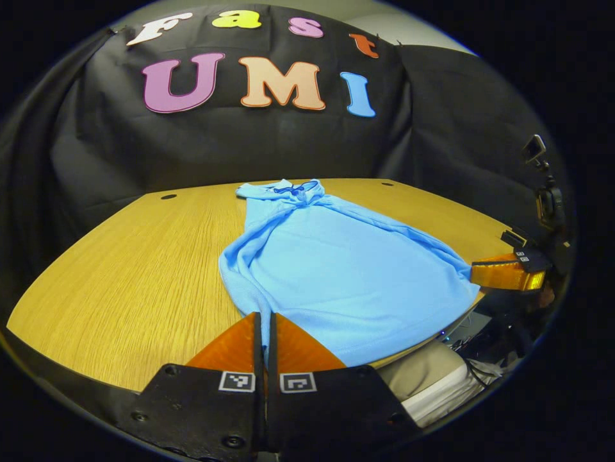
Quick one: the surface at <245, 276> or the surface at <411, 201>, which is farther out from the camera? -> the surface at <411, 201>
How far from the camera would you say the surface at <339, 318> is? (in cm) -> 15.5 cm
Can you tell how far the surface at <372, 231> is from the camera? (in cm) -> 33.0 cm
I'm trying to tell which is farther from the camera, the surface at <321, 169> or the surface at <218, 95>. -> the surface at <321, 169>
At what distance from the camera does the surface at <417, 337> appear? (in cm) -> 13.4 cm
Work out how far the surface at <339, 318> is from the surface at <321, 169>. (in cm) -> 72.6 cm
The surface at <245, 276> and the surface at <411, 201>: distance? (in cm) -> 54.9 cm
